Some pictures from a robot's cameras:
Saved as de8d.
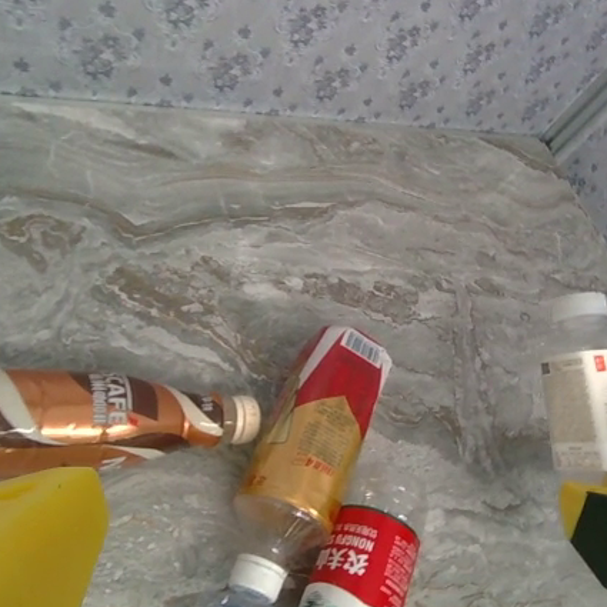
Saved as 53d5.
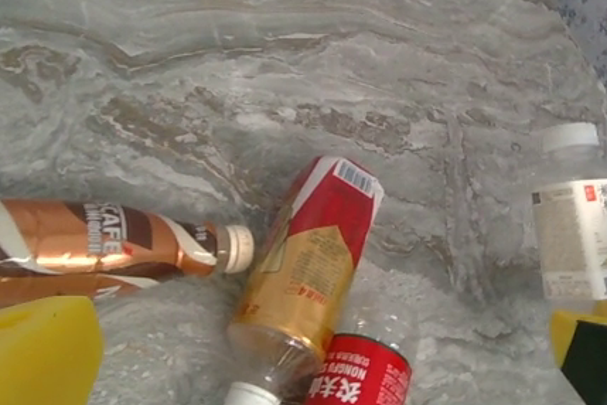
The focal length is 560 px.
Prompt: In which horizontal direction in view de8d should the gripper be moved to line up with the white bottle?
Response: Right

